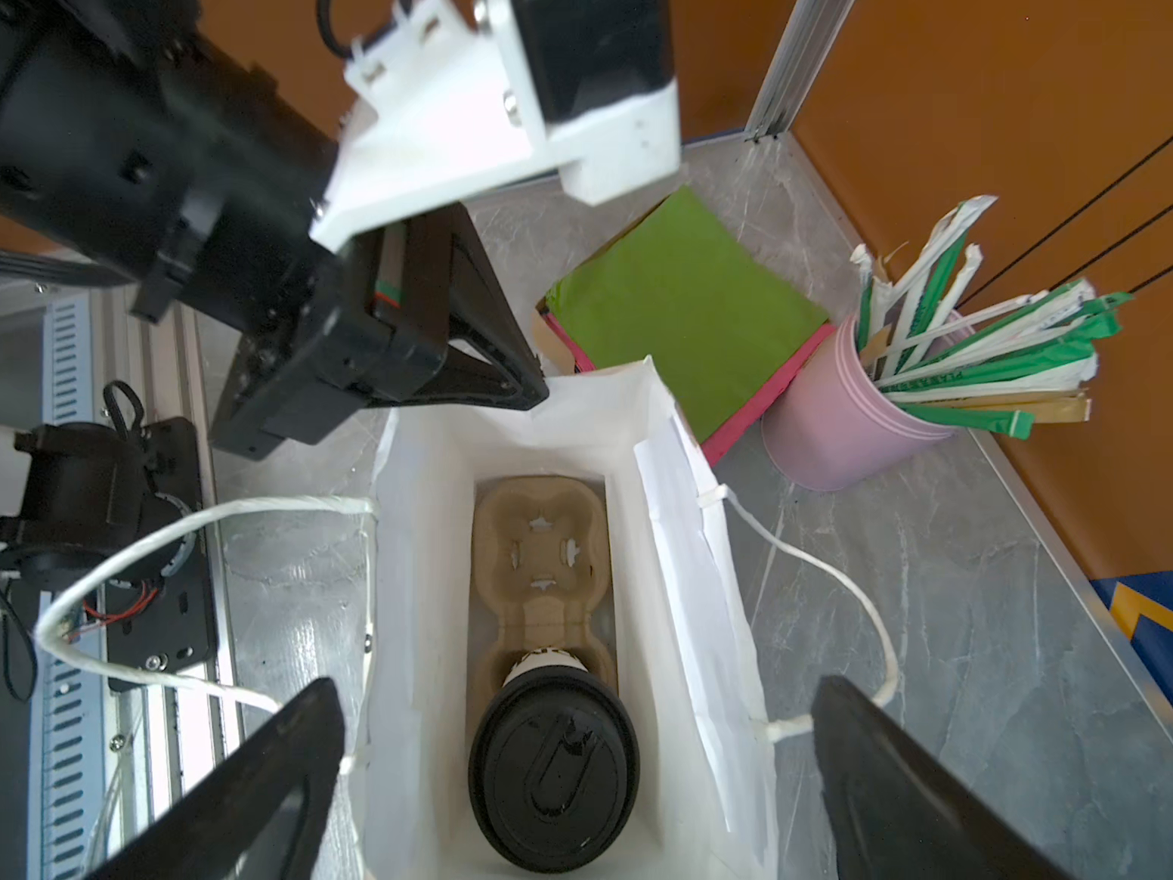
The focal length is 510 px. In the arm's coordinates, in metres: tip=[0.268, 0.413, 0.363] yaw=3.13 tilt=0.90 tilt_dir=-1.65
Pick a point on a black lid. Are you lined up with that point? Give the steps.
Black lid: pixel (556, 752)
Where the gripper would land if lowered vertically: (540, 674)
Error right in the picture ≈ 0.008 m
Error up in the picture ≈ -0.033 m
Picture right, in the arm's axes = (cos(yaw), sin(yaw)) = (cos(3.13), sin(3.13)) = (-1.000, 0.012)
Picture up, in the arm's axes = (-sin(yaw), cos(yaw)) = (-0.012, -1.000)
Move = error right * picture right + error up * picture up = 0.008 * (-1.000, 0.012) + (-0.033) * (-0.012, -1.000) = (-0.008, 0.033) m
New position = tip + move = (0.268, 0.413) + (-0.008, 0.033) = (0.260, 0.446) m
Distance to move = sqrt((-0.008)^2 + 0.033^2) = 0.034 m
Lined up (within 0.02 m)? 0.034 >= 0.02, so no
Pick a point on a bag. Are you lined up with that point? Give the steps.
Bag: pixel (687, 623)
Where the gripper would land if lowered vertically: (540, 674)
Error right in the picture ≈ 0.061 m
Error up in the picture ≈ 0.020 m
Picture right, in the arm's axes = (cos(yaw), sin(yaw)) = (cos(3.13), sin(3.13)) = (-1.000, 0.012)
Picture up, in the arm's axes = (-sin(yaw), cos(yaw)) = (-0.012, -1.000)
Move = error right * picture right + error up * picture up = 0.061 * (-1.000, 0.012) + 0.020 * (-0.012, -1.000) = (-0.061, -0.019) m
New position = tip + move = (0.268, 0.413) + (-0.061, -0.019) = (0.207, 0.394) m
Distance to move = sqrt((-0.061)^2 + (-0.019)^2) = 0.064 m
Lined up (within 0.02 m)? 0.064 >= 0.02, so no
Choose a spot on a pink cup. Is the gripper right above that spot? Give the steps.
Pink cup: pixel (833, 428)
Where the gripper would land if lowered vertically: (540, 674)
Error right in the picture ≈ 0.231 m
Error up in the picture ≈ 0.162 m
Picture right, in the arm's axes = (cos(yaw), sin(yaw)) = (cos(3.13), sin(3.13)) = (-1.000, 0.012)
Picture up, in the arm's axes = (-sin(yaw), cos(yaw)) = (-0.012, -1.000)
Move = error right * picture right + error up * picture up = 0.231 * (-1.000, 0.012) + 0.162 * (-0.012, -1.000) = (-0.233, -0.159) m
New position = tip + move = (0.268, 0.413) + (-0.233, -0.159) = (0.035, 0.254) m
Distance to move = sqrt((-0.233)^2 + (-0.159)^2) = 0.282 m
Lined up (within 0.02 m)? 0.282 >= 0.02, so no
